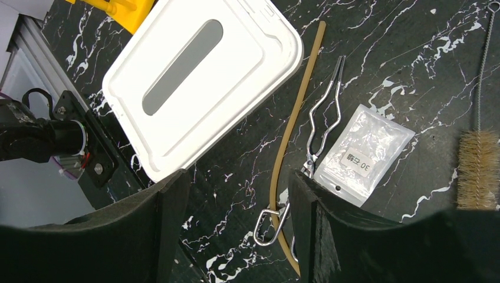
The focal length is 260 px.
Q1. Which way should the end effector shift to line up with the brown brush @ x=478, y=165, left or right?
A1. Right

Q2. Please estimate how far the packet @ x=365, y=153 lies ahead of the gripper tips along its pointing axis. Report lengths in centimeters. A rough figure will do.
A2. Approximately 8 cm

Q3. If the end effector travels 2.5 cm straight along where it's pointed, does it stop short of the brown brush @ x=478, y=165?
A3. Yep

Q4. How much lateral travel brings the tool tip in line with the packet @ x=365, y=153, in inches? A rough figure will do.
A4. Right by 5 in

